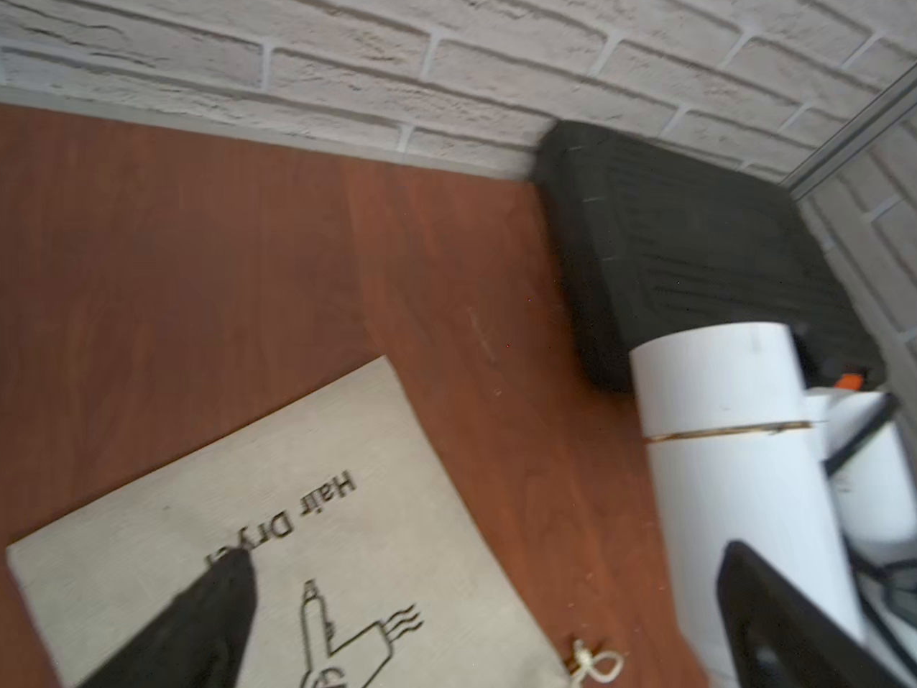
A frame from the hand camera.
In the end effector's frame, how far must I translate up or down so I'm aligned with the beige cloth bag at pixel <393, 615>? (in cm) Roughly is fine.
down by 21

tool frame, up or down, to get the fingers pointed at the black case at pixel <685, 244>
down

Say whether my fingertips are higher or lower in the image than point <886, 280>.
lower

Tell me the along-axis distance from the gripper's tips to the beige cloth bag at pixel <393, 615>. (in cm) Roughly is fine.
11

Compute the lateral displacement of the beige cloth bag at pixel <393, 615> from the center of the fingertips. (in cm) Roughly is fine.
left by 6

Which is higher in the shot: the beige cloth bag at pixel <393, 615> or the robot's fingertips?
the robot's fingertips

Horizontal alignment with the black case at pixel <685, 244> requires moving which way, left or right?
right

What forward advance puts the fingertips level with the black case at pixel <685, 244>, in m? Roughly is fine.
0.39

